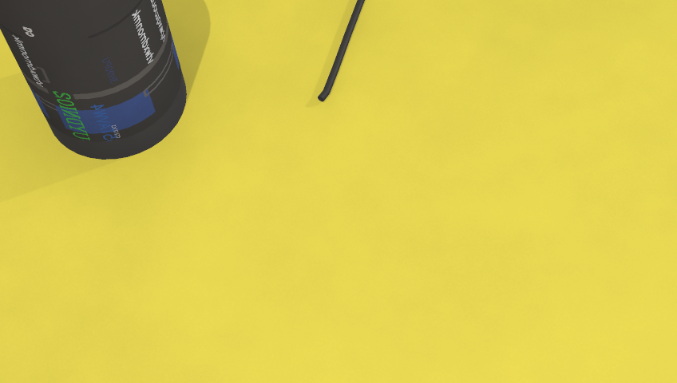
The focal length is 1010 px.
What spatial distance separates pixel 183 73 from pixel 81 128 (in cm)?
6.6

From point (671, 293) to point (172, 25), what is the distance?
0.888 feet

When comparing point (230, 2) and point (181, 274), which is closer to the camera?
point (181, 274)

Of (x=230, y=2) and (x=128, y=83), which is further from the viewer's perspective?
(x=230, y=2)

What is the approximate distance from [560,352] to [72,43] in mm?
231

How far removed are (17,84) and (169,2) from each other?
0.284ft

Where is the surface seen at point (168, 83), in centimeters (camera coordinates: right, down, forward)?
(-7.7, -4.9, 45.6)

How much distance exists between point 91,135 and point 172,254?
66 mm

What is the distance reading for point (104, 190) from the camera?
0.462m

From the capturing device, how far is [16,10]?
38.5 cm

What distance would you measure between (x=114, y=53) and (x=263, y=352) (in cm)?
13.7

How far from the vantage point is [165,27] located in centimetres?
44.2

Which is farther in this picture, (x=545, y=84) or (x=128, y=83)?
(x=545, y=84)

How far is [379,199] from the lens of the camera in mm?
453

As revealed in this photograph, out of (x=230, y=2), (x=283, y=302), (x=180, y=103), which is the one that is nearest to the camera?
(x=283, y=302)

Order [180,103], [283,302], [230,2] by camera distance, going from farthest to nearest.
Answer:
[230,2]
[180,103]
[283,302]

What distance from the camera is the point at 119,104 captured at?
0.438 meters

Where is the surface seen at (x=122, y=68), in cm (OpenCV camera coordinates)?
(-9.0, -5.1, 42.2)

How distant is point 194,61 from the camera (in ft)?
1.635

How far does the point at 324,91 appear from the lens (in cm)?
48.1

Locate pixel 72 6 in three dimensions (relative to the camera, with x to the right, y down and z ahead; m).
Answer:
(-0.100, -0.070, 0.383)

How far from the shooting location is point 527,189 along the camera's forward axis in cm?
45.3

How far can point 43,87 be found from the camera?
430mm
